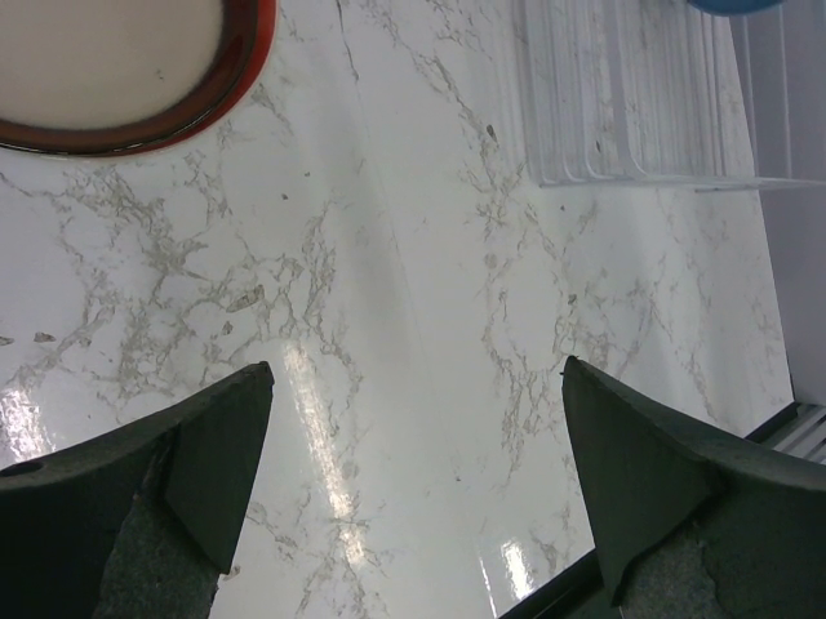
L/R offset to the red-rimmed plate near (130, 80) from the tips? 15.0 centimeters to the left.
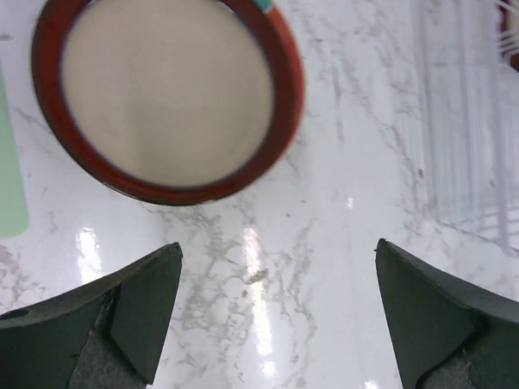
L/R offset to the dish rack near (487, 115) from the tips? 28.4 centimeters to the right.
